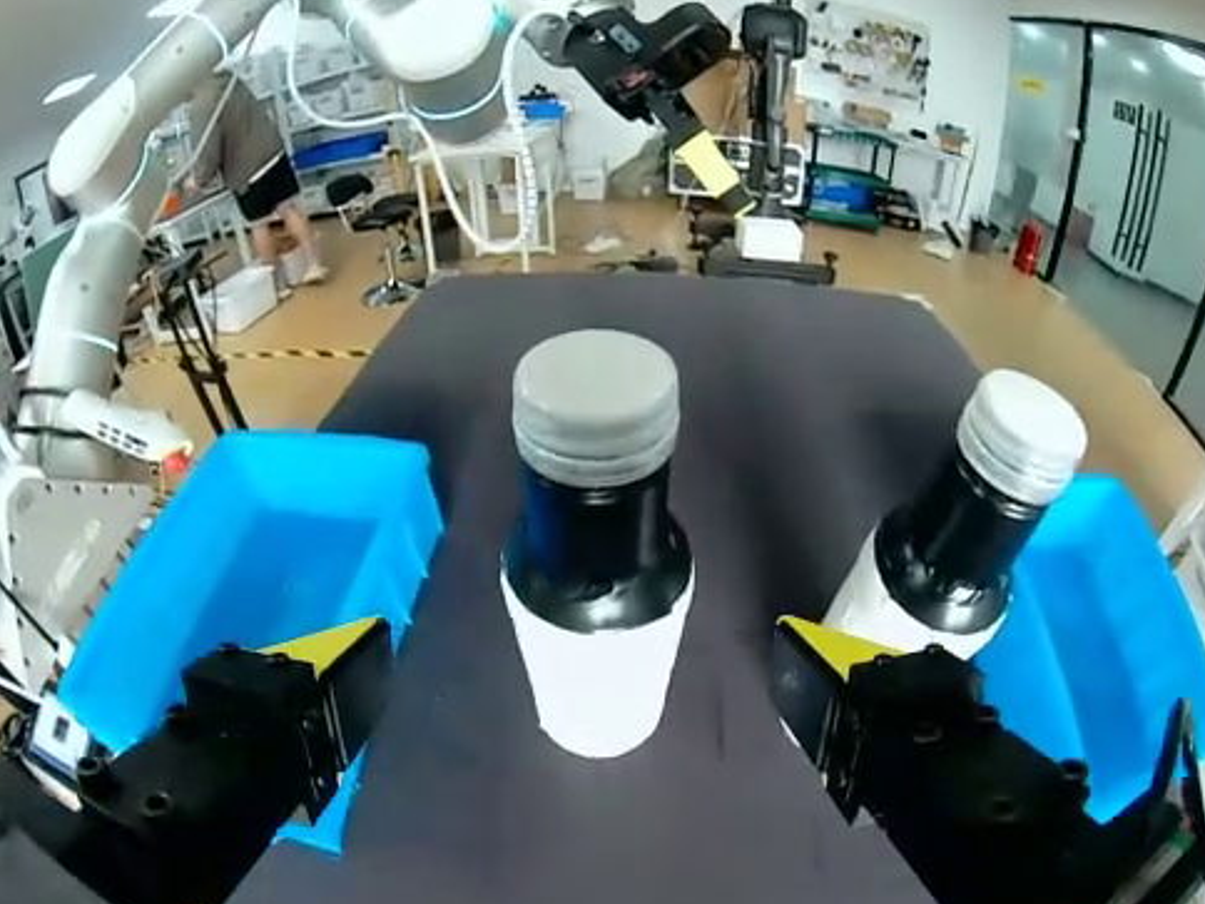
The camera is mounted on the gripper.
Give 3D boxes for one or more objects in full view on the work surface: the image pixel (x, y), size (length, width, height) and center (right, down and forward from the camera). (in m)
black bottle: [598, 581]; [0.049, 0.047, 0.195]; [-0.002, 0.064, 0.172] m

